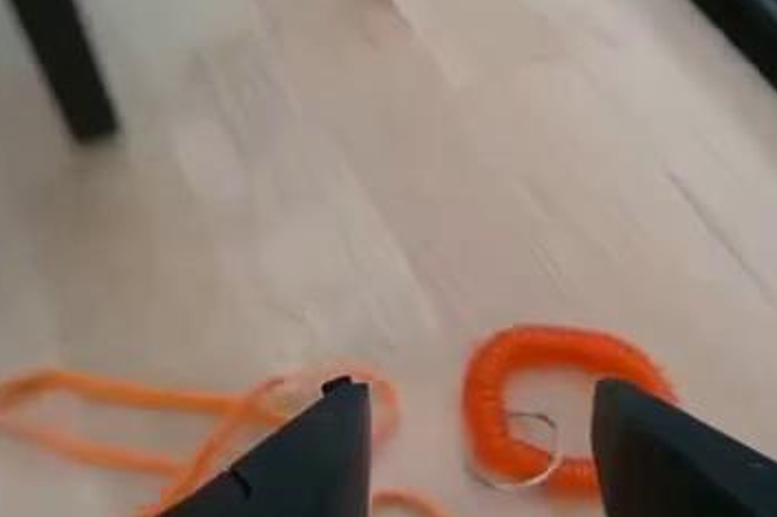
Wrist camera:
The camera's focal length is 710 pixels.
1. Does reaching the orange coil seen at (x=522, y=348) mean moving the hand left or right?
right
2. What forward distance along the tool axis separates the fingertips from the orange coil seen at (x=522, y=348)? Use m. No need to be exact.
0.08 m
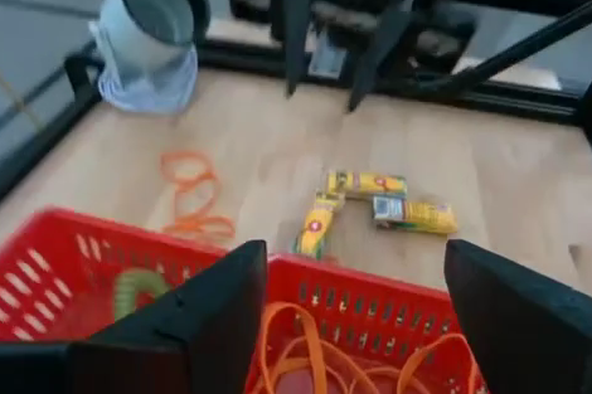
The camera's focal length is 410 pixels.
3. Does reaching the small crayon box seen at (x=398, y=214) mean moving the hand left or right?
right
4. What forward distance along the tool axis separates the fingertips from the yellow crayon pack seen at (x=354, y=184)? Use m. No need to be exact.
0.35 m
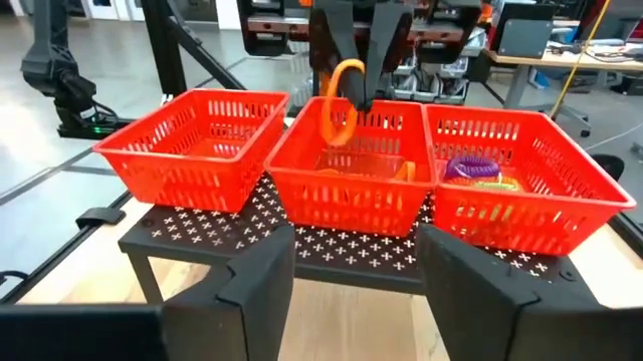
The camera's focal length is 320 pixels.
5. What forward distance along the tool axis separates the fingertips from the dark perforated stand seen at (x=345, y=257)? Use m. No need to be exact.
0.10 m
